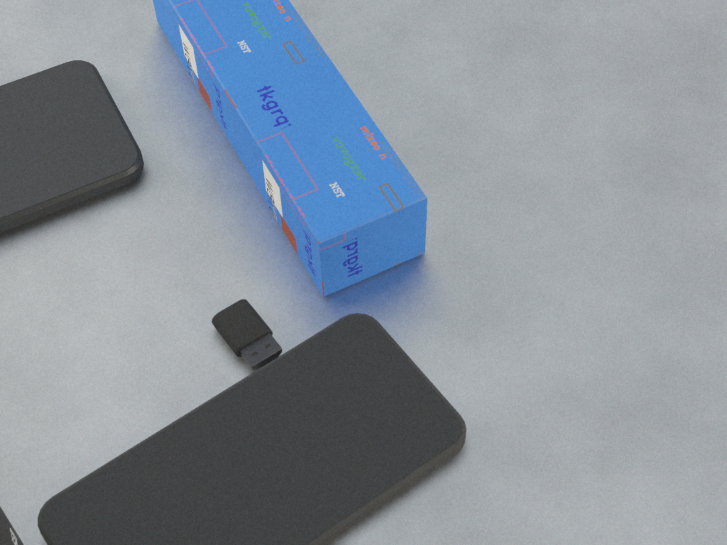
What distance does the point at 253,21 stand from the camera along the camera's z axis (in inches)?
21.42

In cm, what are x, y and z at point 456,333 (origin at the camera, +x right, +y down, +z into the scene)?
(3.7, 2.5, 49.5)

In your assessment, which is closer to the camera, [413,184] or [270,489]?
[270,489]

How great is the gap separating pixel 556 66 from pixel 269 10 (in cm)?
13.7

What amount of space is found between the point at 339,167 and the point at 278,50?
0.071m

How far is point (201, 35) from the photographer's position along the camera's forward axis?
0.540 meters

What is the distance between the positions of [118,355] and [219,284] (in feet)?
0.166

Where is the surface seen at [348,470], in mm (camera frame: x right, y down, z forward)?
(-5, 72, 453)

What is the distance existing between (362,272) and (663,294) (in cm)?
12.3

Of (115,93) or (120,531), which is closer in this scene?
(120,531)

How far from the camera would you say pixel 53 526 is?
442 millimetres

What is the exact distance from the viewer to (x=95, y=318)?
502mm

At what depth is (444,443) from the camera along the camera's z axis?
459 mm

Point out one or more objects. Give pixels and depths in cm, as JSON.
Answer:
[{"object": "plug", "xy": [247, 334], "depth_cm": 48.7}]

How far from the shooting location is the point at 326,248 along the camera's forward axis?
0.480 m

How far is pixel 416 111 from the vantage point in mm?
564

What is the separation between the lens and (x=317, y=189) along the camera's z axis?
0.490m

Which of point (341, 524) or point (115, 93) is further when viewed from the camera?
point (115, 93)
